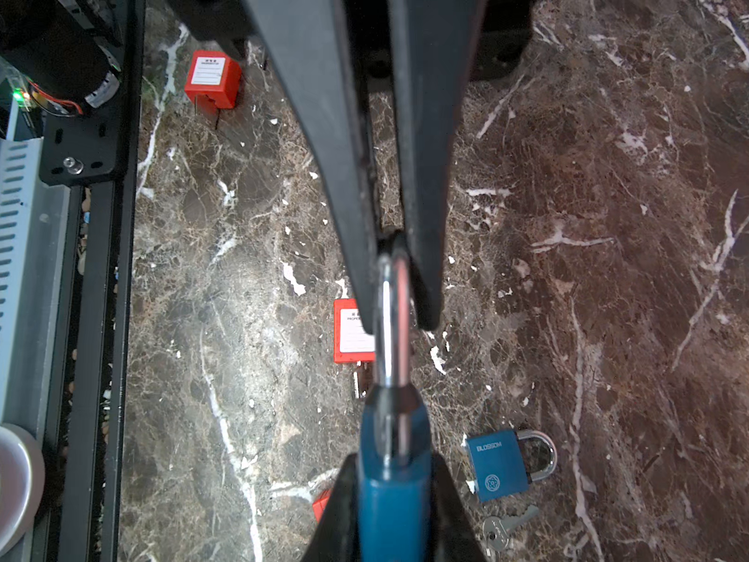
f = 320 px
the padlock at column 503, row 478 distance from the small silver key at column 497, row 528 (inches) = 1.4
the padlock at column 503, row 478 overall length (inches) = 2.4
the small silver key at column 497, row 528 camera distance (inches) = 8.7
